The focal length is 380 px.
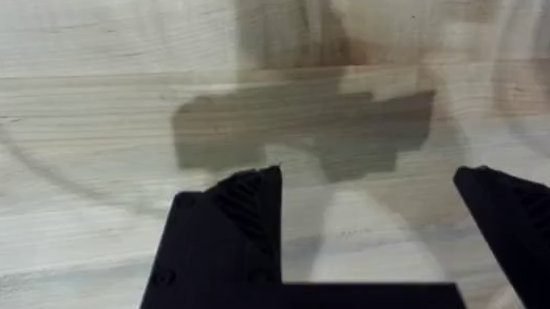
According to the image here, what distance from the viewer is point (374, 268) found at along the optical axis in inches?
13.46

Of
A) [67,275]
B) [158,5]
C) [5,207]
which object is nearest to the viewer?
[158,5]

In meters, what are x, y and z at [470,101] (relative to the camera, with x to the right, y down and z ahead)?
(0.151, -0.041, 0.293)

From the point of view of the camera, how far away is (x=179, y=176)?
0.27m

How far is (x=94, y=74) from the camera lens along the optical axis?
238 millimetres

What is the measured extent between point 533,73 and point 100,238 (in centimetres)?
35.1

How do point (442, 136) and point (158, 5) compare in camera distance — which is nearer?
point (158, 5)

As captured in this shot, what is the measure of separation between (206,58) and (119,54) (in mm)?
52

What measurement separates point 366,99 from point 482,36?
9.6cm

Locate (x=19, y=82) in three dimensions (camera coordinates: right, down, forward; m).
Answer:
(-0.153, -0.043, 0.232)

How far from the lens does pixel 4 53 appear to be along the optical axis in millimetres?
224

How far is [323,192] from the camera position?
0.30 metres

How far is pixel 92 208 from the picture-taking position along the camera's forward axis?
272 millimetres

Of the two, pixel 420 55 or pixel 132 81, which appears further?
pixel 420 55

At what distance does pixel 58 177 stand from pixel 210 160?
0.328ft

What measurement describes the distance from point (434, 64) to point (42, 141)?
27.2cm

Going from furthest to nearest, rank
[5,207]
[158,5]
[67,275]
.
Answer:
[67,275]
[5,207]
[158,5]

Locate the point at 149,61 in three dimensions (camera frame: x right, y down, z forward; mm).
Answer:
(-78, -58, 240)

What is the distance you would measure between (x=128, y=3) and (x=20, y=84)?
8.1 cm

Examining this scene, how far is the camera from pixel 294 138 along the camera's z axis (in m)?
0.28

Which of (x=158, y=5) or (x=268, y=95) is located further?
(x=268, y=95)

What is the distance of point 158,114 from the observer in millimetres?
254

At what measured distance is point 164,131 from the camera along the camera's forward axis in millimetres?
260
